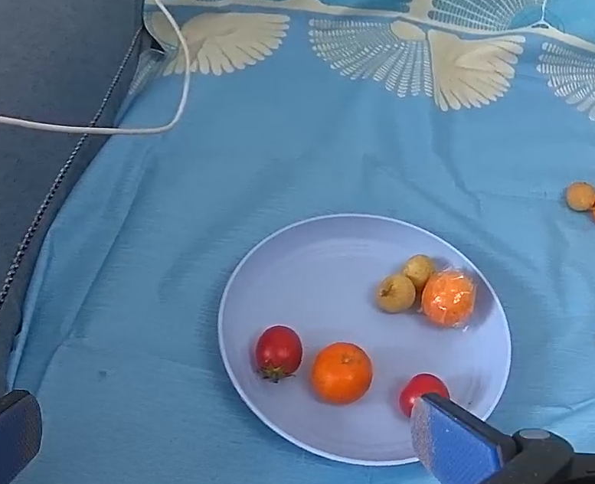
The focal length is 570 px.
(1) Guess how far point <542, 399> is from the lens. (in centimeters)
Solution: 35.1 centimeters
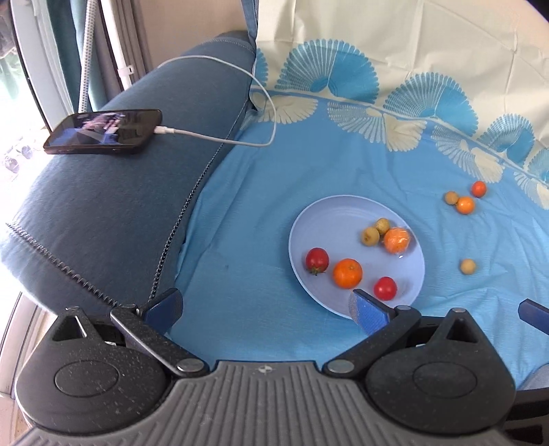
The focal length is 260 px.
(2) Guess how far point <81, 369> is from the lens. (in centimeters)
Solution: 4.4 centimeters
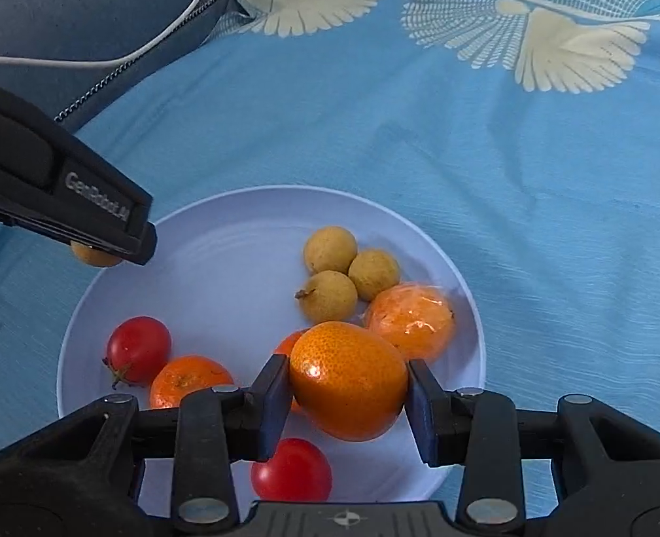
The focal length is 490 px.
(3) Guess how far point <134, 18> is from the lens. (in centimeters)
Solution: 36.1 centimeters
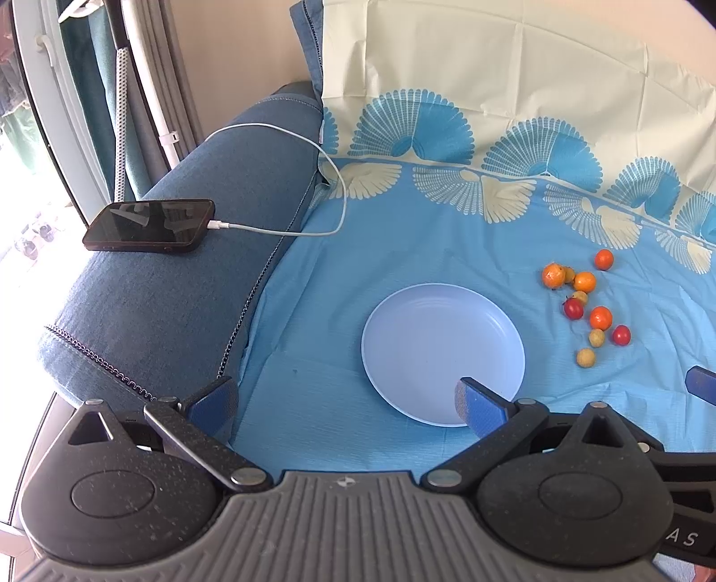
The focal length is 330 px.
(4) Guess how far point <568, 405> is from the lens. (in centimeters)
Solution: 30.3 centimeters
